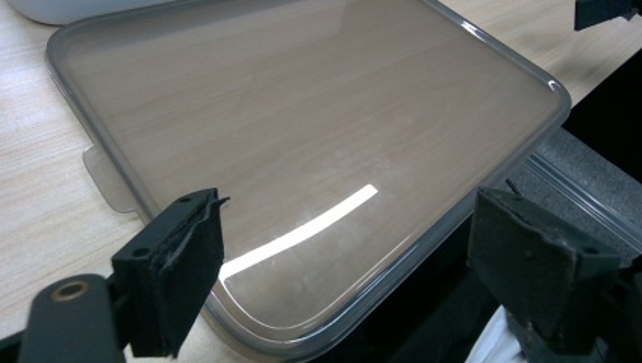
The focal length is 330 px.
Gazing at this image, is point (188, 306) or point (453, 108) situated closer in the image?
point (188, 306)

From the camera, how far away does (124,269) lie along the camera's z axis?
6.1 cm

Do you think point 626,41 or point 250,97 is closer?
point 250,97

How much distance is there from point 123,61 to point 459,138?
0.225m

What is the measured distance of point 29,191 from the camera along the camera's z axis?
0.476 feet

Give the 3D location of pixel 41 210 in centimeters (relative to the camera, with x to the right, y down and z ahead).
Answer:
(-12.2, 1.3, 14.2)

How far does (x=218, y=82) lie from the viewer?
0.209 m

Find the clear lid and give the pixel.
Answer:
(303,142)

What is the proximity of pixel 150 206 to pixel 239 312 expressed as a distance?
0.065m

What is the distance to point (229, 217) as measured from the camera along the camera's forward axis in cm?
15.9

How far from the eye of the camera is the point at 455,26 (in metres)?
0.327

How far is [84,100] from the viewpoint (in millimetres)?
179

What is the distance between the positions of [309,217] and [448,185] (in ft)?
0.302

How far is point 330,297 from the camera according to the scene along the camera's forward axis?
14.7 cm

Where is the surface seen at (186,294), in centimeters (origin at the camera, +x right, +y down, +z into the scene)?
(-3.0, 2.5, 7.3)

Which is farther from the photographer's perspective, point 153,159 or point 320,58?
point 320,58

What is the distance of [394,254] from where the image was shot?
16.6cm

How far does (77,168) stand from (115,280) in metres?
0.124
